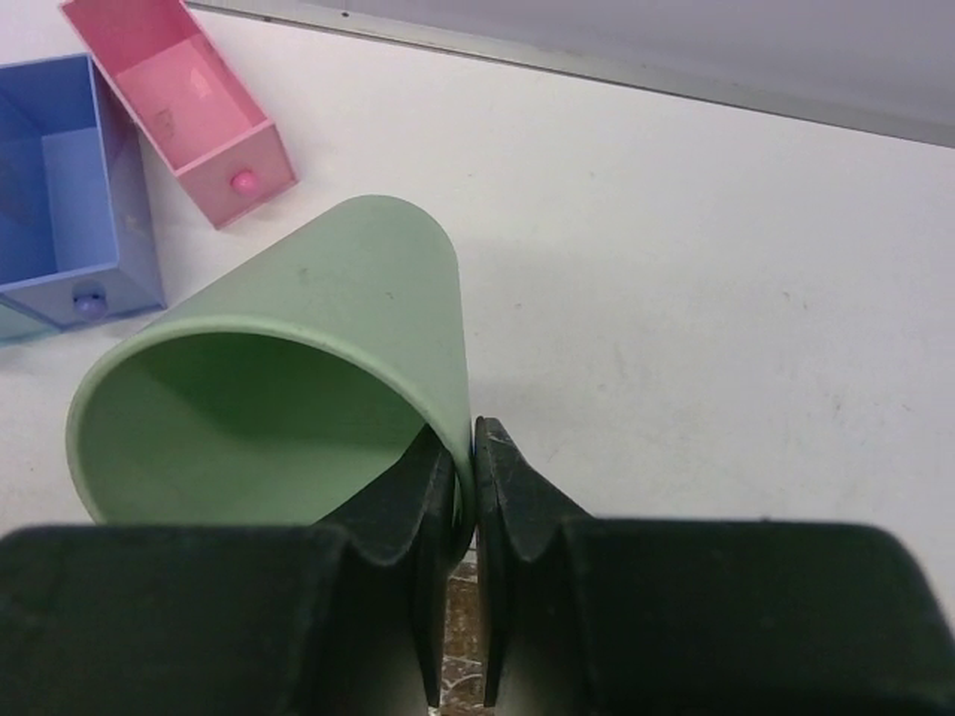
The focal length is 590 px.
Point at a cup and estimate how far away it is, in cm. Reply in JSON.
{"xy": [279, 388], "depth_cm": 18.8}
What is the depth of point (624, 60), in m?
0.529
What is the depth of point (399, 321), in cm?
12.5
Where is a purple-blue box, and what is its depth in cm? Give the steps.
Pixel: (78, 249)
Edges: (40, 61), (82, 323)
Span in the image = √((82 - 40)² + (323 - 61)²) = 265 px
True span ≈ 18.4 cm
Depth = focal length · true span / span in the image = 590 · 18.4 / 265 = 41.0 cm
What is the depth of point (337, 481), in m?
0.179
